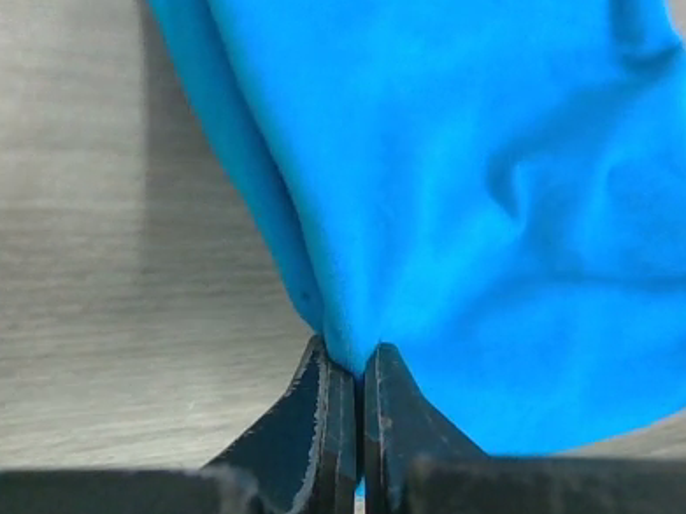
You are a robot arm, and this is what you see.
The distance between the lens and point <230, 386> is 22.7 centimeters.
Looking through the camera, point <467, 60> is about 23.9 centimeters away.
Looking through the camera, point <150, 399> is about 21.4 centimeters away.
